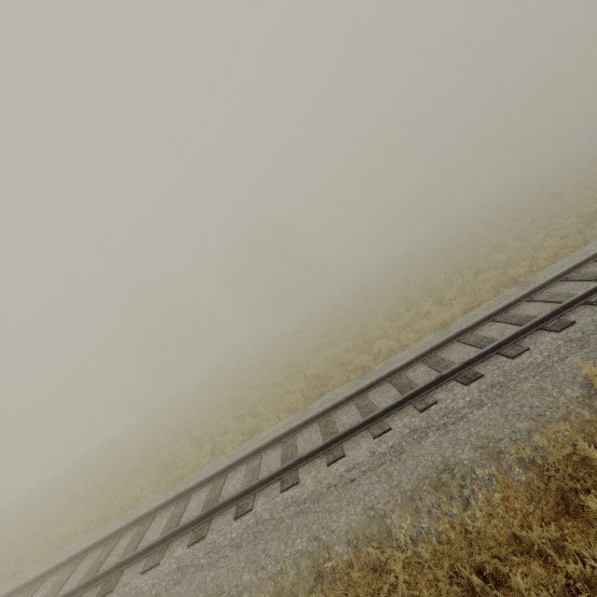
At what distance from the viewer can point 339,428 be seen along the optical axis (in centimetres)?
716

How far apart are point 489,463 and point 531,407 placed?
1.25 m

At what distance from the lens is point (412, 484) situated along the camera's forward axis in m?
4.74

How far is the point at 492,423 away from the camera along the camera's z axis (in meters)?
4.99

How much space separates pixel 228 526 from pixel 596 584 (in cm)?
555

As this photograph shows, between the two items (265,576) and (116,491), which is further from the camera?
(116,491)

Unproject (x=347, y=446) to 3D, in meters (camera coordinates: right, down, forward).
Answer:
(1.04, 3.12, 6.31)

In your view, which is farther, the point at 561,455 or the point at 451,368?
the point at 451,368

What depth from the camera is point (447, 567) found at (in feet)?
11.3

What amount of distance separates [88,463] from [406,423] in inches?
940

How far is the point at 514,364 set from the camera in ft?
19.3

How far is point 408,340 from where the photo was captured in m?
11.0

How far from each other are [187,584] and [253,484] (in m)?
1.85

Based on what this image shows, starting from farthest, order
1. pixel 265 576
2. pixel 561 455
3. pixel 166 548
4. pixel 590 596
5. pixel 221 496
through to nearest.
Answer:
1. pixel 221 496
2. pixel 166 548
3. pixel 265 576
4. pixel 561 455
5. pixel 590 596

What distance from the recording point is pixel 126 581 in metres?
6.06

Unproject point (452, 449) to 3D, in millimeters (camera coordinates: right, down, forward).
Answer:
(2560, 2498, 4949)

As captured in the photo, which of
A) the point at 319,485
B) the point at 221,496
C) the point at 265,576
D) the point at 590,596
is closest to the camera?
the point at 590,596

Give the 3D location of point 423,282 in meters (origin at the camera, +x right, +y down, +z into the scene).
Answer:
(7.64, -1.00, 18.31)

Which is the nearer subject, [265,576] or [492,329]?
[265,576]

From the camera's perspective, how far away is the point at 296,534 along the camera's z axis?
198 inches

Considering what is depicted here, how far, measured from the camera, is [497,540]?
3.84 m
